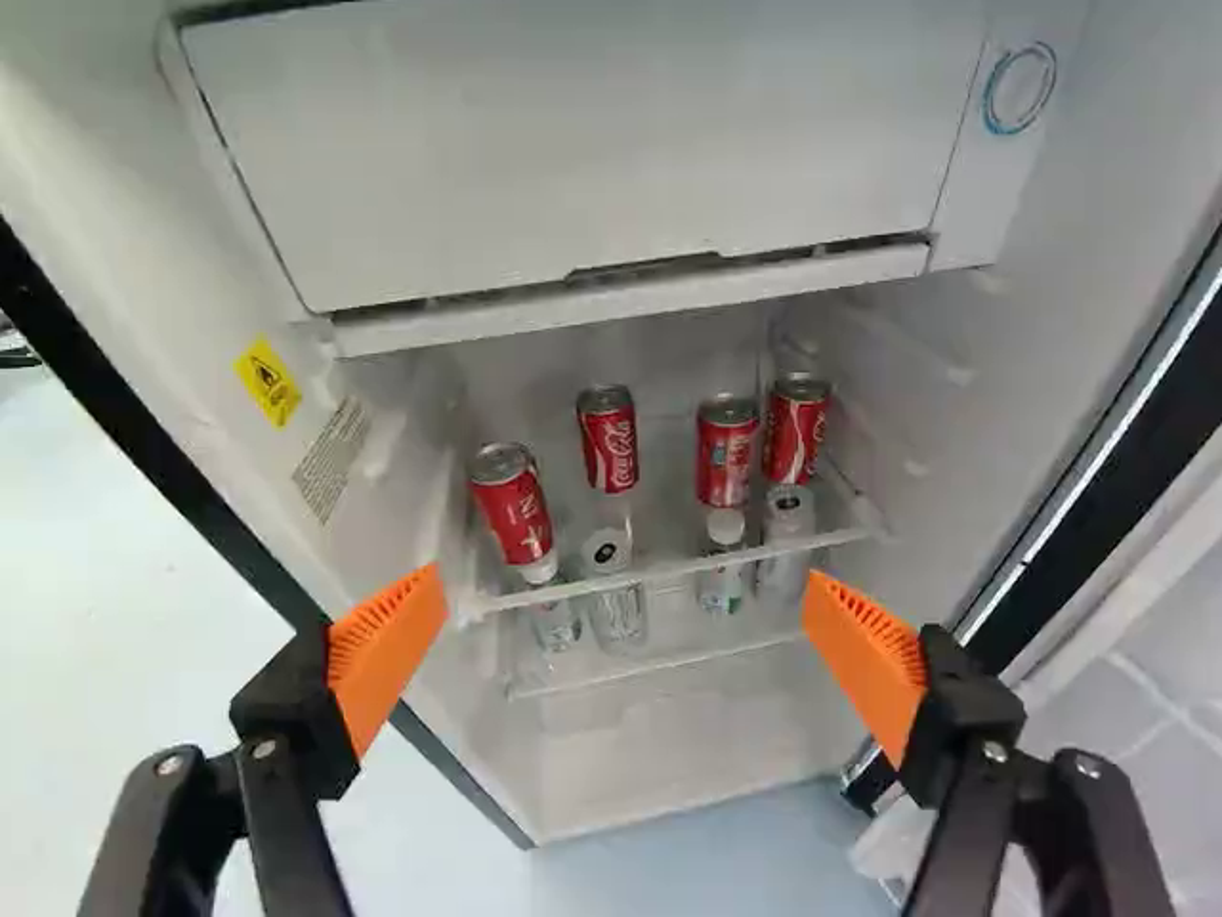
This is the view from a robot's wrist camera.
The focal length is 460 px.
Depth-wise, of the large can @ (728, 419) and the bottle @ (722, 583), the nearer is the large can.
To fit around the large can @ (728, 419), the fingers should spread 1.9 inches.
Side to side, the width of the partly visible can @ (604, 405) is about 2.1 inches.
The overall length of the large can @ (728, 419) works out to 4.2 inches.
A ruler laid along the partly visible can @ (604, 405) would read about 4.3 inches.
